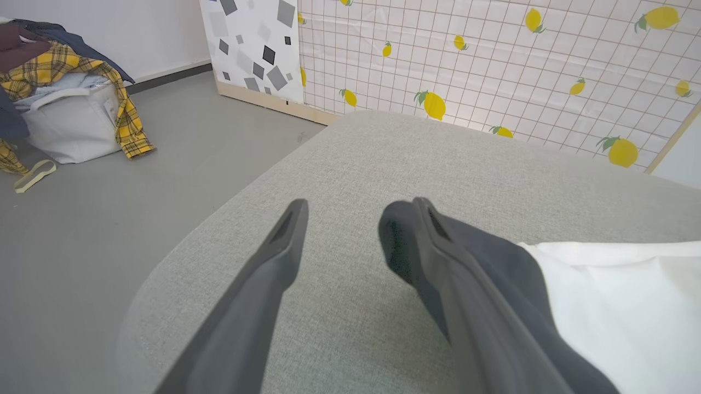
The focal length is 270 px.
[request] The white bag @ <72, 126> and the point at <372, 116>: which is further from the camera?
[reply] white bag @ <72, 126>
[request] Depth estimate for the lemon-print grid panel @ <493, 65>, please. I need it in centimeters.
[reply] 80.1
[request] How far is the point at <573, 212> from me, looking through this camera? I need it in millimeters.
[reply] 286
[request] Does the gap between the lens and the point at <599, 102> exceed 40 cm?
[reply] Yes
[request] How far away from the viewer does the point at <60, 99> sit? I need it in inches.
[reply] 30.1
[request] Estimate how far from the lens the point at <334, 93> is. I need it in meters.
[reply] 1.079
